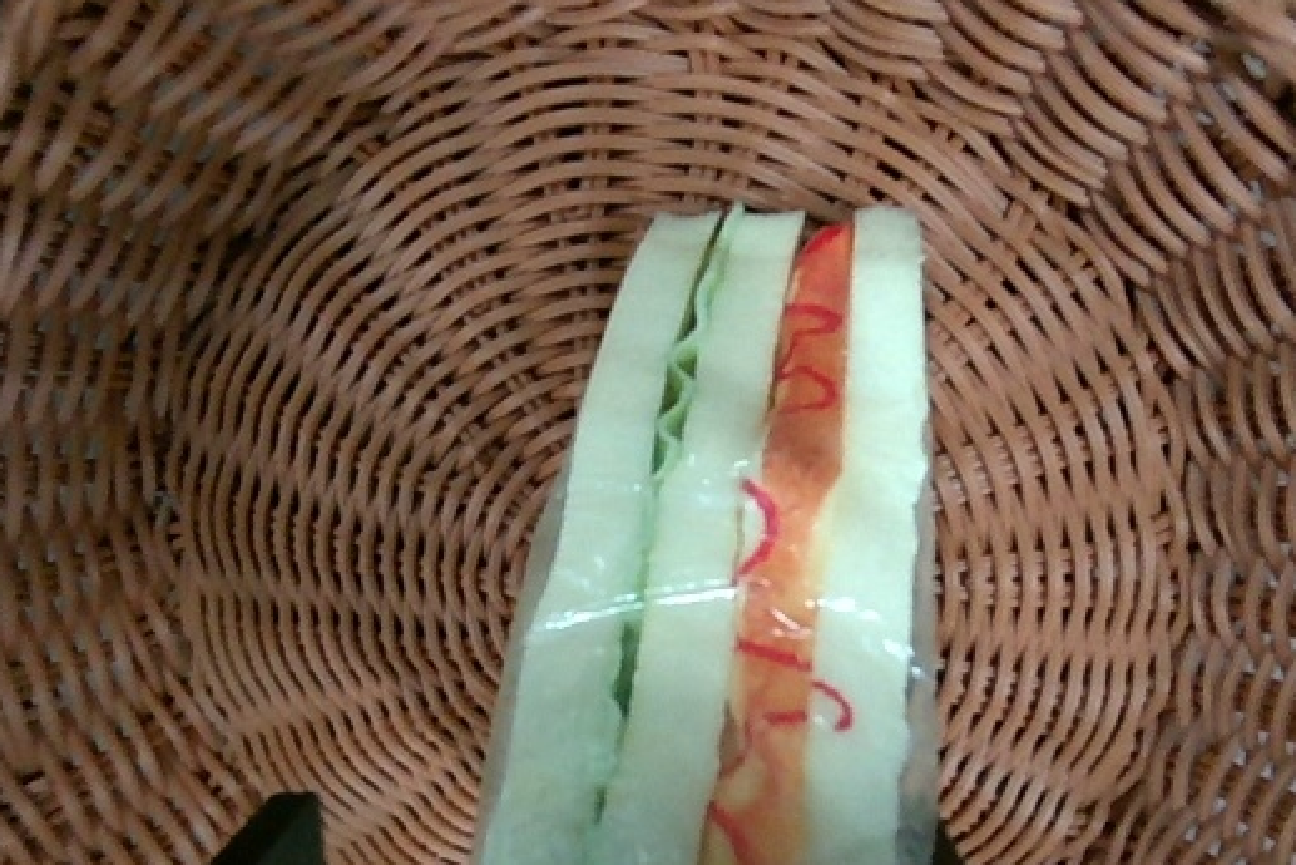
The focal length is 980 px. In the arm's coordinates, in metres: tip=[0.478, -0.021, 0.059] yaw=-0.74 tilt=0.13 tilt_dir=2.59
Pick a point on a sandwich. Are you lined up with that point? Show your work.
Sandwich: at (728, 718)
Going straight down, the gripper lands at: (609, 815)
Error right in the image ≈ 0.023 m
Error up in the image ≈ 0.034 m
Image right, in the arm's axes = (cos(yaw), sin(yaw)) = (cos(-0.74), sin(-0.74)) = (0.738, -0.674)
Image up, in the arm's axes = (-sin(yaw), cos(yaw)) = (0.674, 0.738)
Move = error right × image right + error up × image up = 0.023 × (0.738, -0.674) + 0.034 × (0.674, 0.738) = (0.040, 0.010) m
Target = tip + move = (0.478, -0.021) + (0.040, 0.010) = (0.518, -0.011) m
Length of the move = √(0.040² + 0.010²) = 0.041 m
Lined up (within 0.02 m)? 0.041 ≥ 0.02, so no
